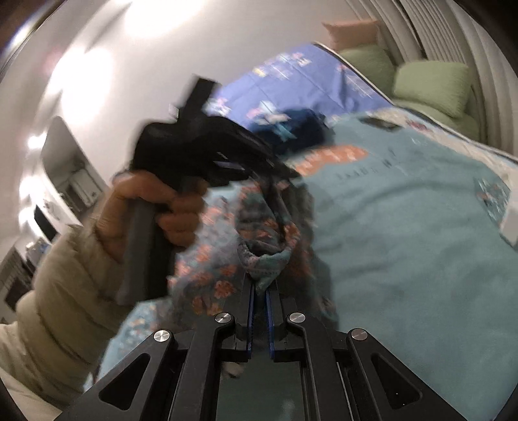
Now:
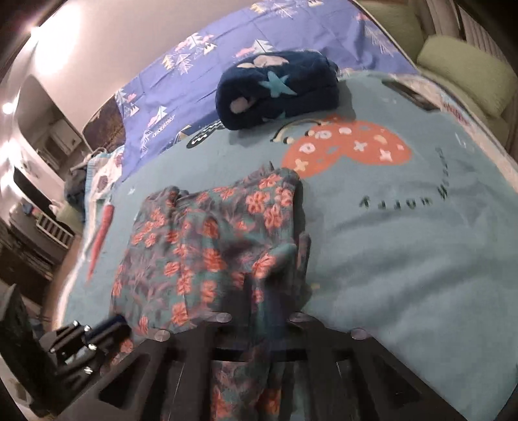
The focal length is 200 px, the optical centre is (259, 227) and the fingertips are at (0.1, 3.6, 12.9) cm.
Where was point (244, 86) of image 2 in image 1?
[264, 136]
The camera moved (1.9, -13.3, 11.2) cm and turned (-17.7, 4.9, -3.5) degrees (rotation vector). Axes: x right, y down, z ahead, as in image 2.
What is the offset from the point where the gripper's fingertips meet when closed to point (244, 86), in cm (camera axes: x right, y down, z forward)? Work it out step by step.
In image 1: (264, 136)
Lens distortion: too large to triangulate
Estimated depth ≈ 23.9 cm
Right of the camera ≈ -2.2 cm
Down from the camera ≈ -20.7 cm
From the fingertips = (right, down, depth) − fingertips = (-2.2, -20.7, 23.9) − (0.1, 3.6, 12.9) = (-2.3, -24.3, 11.0) cm
If I closed now, would that point be between the fingertips? no
